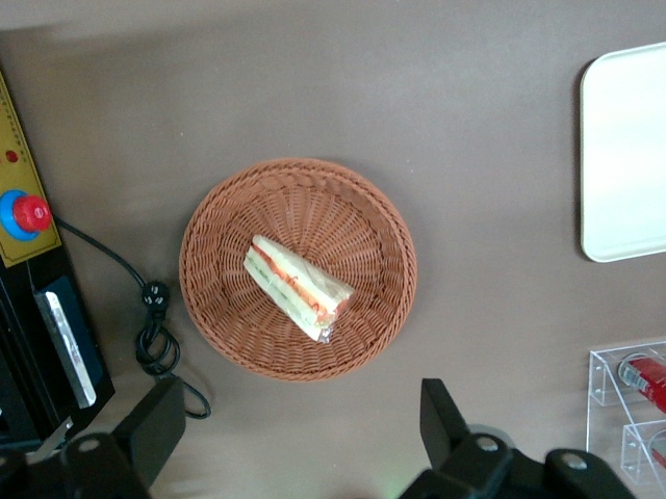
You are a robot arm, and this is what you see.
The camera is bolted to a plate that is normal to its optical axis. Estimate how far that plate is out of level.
16 degrees
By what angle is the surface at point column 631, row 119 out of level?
1 degree
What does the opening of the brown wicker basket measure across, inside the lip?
0.27 m
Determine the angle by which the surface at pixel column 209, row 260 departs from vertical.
31 degrees
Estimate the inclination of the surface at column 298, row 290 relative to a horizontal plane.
42 degrees
